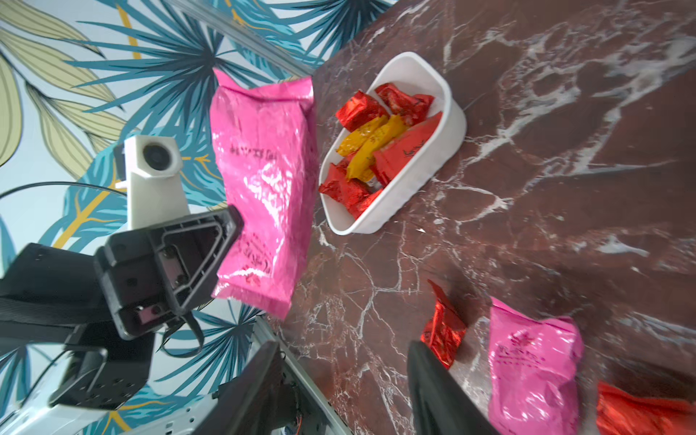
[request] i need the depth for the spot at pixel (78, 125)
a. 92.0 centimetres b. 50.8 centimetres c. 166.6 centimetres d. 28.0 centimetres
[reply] b
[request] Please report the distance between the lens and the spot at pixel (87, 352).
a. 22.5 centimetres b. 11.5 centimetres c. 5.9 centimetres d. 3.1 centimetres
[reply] a
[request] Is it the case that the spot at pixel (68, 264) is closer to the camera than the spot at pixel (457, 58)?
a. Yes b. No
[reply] a
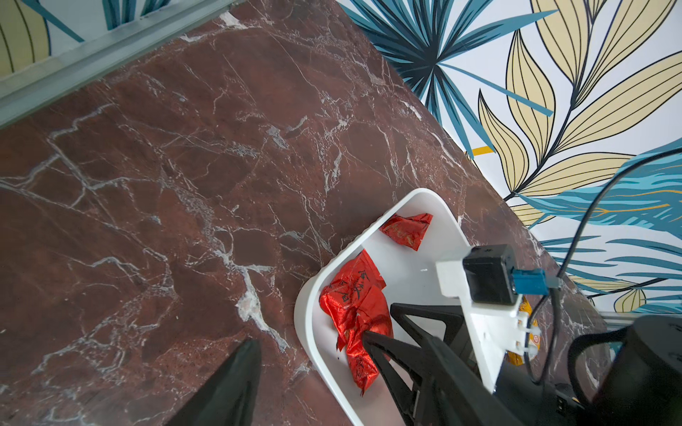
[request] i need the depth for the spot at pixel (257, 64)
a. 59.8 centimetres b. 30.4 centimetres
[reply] b
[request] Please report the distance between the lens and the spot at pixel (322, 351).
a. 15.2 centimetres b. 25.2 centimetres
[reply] b
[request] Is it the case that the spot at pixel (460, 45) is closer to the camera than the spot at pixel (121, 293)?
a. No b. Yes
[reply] a
